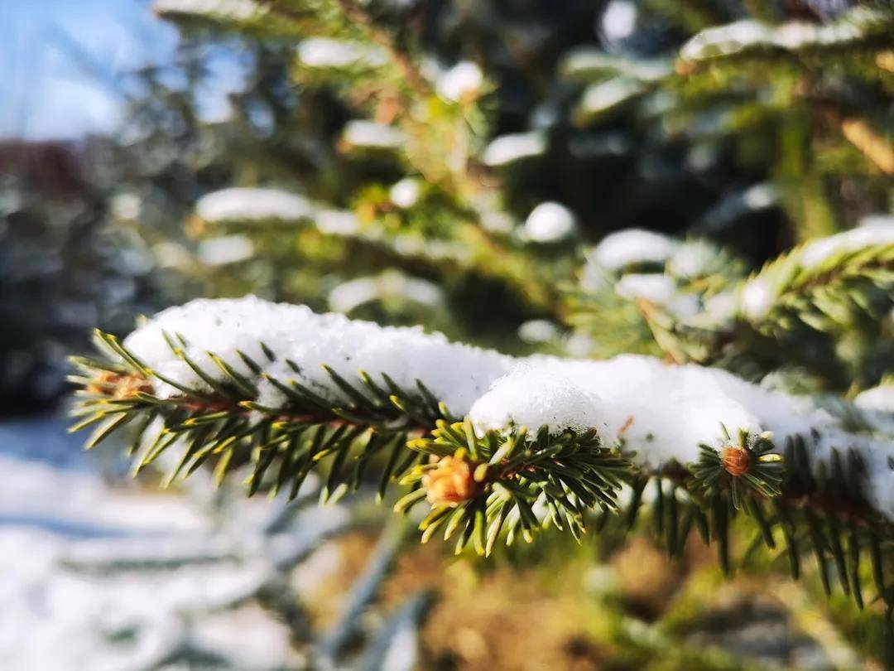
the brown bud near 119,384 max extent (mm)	13
